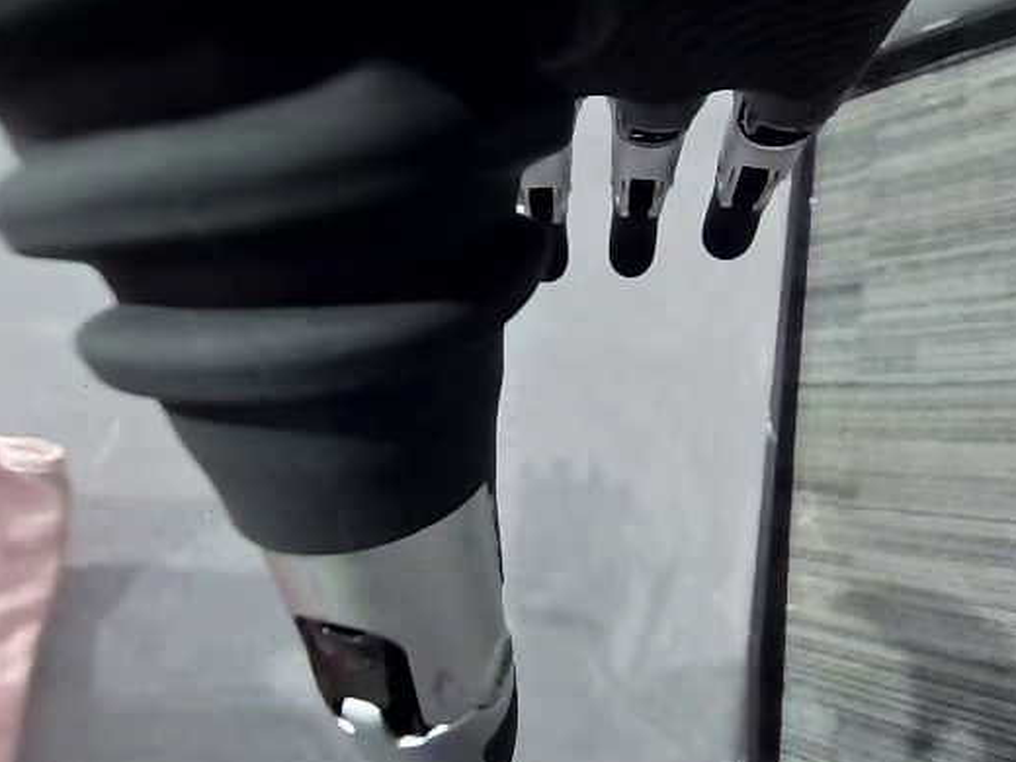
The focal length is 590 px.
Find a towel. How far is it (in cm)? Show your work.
Location: (4, 569)
Opposite edges: (16, 438), (16, 759)
Size in the image = 759 - 438 = 321 px
True size ≈ 11.4 cm
Depth = focal length · true size / size in the image = 590 · 11.4 / 321 = 21.0 cm
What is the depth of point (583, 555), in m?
0.43
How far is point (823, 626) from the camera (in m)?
0.60
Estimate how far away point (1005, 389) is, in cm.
56.2
